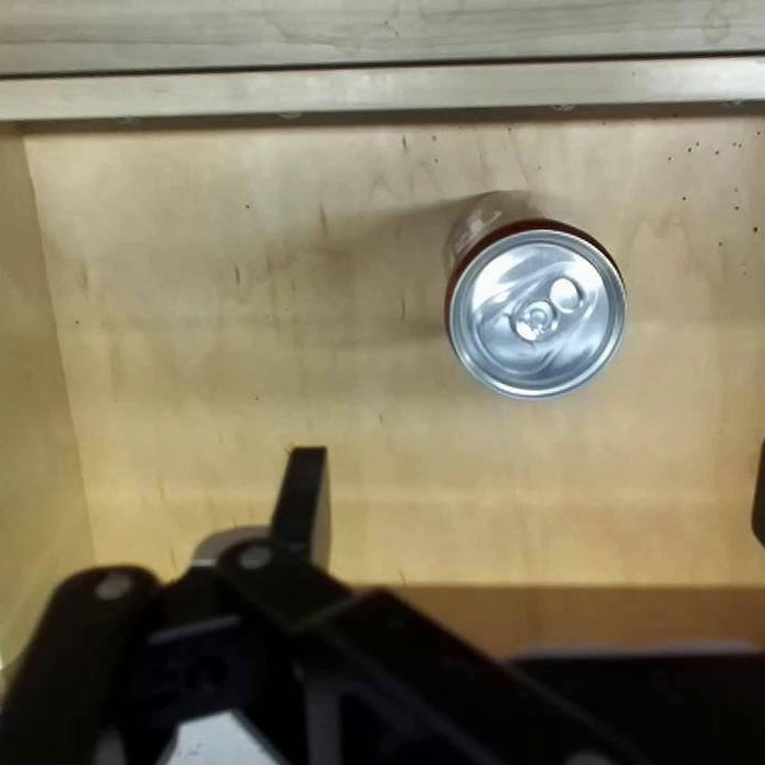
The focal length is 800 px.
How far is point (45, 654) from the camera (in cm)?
9.5
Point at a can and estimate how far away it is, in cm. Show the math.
Pixel: (535, 290)
Endpoints: (534, 399), (537, 210)
Apparent span = √((537 − 534)² + (399 − 210)²) = 189 px
Actual span ≈ 5.8 cm
Distance from the camera = focal length × actual span ÷ apparent span = 800 × 5.8 ÷ 189 = 24.6 cm
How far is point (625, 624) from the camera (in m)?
0.399
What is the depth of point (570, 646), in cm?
40.5
